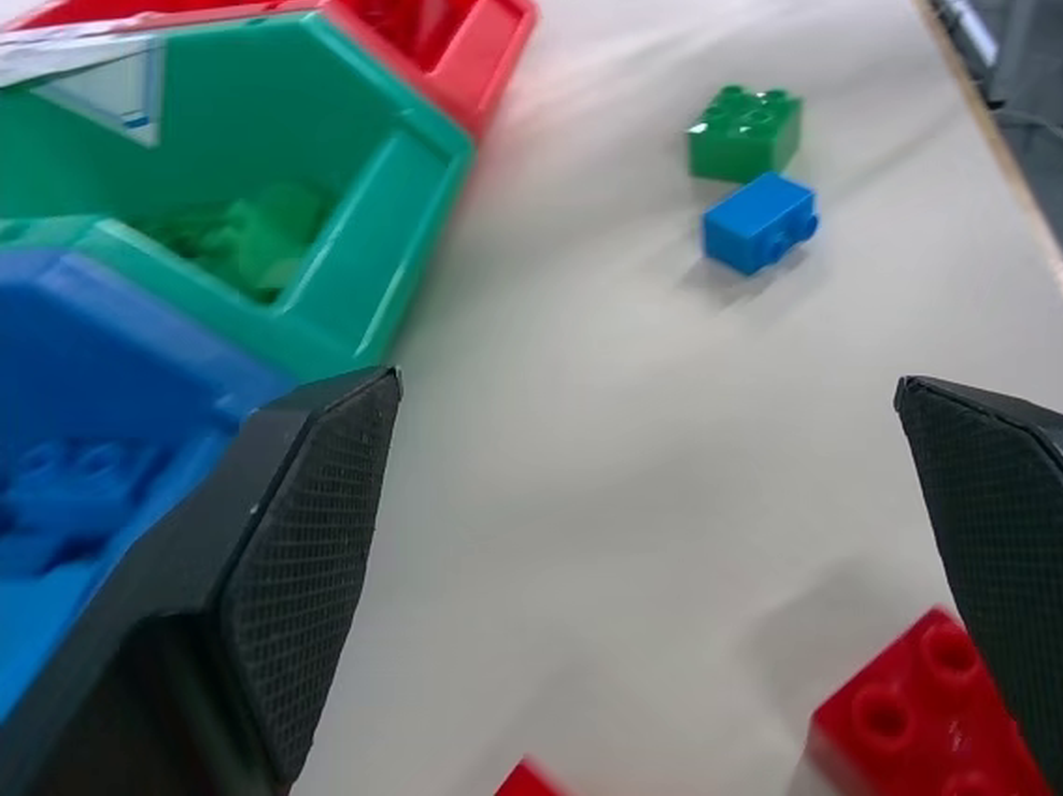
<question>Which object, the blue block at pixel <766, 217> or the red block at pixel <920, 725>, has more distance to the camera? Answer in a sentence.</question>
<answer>The blue block is further away.</answer>
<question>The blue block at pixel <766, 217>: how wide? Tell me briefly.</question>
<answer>The blue block at pixel <766, 217>: about 25 mm.</answer>
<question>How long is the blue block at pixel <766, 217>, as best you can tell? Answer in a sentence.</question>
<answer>I'd put the blue block at pixel <766, 217> at 37 mm.</answer>
